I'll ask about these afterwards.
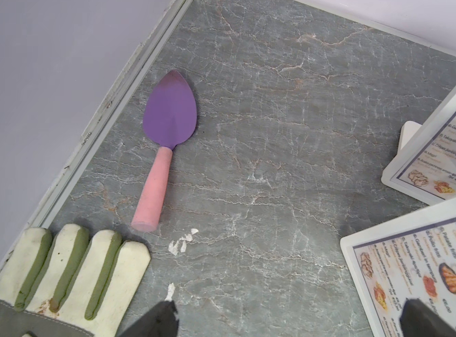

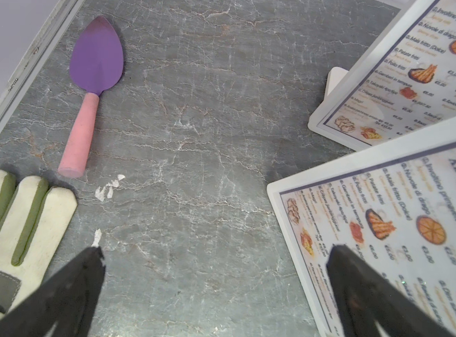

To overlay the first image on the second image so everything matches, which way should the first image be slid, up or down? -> up
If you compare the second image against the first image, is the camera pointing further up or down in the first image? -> up
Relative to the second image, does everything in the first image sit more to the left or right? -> right
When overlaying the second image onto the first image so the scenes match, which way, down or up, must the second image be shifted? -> down
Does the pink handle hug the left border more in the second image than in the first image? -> yes
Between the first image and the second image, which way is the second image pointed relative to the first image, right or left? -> right
